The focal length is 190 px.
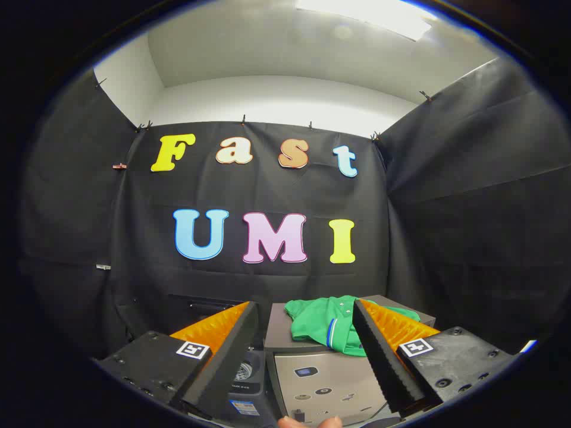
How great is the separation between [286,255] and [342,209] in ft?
1.549

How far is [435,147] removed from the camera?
29.38 inches

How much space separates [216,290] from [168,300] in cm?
38.9

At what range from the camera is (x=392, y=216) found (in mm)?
1119

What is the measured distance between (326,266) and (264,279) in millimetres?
360

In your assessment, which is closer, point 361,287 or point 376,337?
point 376,337

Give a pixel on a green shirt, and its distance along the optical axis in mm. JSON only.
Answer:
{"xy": [319, 318], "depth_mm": 379}

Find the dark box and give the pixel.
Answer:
(245, 380)

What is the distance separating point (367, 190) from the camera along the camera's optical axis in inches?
47.86

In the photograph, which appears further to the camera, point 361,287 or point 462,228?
point 361,287

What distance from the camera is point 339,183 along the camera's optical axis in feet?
4.018

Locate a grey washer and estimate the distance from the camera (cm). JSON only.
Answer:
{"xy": [325, 362], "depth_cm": 26.9}

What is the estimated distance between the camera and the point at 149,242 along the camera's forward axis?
0.935m

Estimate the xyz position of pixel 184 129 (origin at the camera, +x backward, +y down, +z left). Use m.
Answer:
(-1.215, -0.737, 0.793)

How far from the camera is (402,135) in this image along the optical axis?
1.034 m

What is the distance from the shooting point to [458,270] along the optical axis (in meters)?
0.596

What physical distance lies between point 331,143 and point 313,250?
88.4 centimetres

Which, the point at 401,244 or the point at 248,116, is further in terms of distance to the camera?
the point at 248,116

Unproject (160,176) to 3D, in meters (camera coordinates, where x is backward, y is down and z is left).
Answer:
(-1.081, -0.287, 0.832)

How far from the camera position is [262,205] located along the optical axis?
1.119 meters
